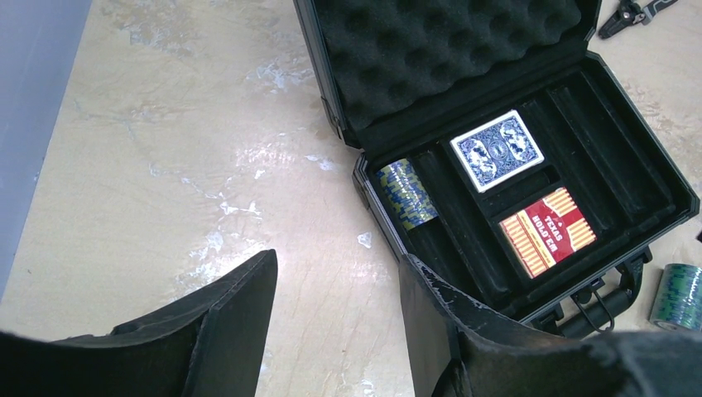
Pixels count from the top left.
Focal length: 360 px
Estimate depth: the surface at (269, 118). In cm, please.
roughly 40.0 cm
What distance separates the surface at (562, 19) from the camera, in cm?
roughly 39.0 cm
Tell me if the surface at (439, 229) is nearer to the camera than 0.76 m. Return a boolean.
true
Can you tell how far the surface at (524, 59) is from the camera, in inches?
roughly 15.5 in
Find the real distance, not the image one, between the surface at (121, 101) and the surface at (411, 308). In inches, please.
roughly 16.1 in
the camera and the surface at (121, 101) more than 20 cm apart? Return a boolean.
true
